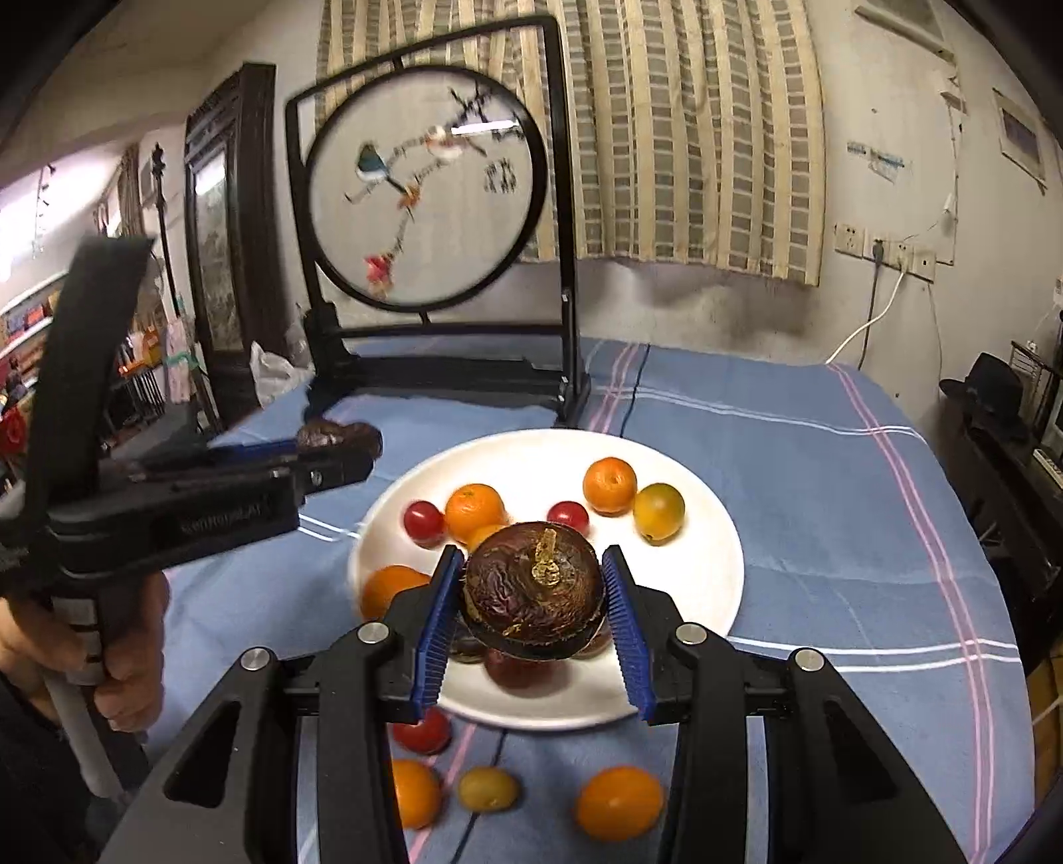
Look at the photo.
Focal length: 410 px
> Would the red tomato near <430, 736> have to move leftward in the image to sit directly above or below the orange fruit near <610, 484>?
no
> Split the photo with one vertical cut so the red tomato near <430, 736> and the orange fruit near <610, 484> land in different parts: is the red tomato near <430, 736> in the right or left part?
left
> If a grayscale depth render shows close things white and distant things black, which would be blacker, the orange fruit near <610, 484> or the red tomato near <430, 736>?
the orange fruit
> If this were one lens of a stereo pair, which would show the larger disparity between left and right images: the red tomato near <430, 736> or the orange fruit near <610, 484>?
the red tomato
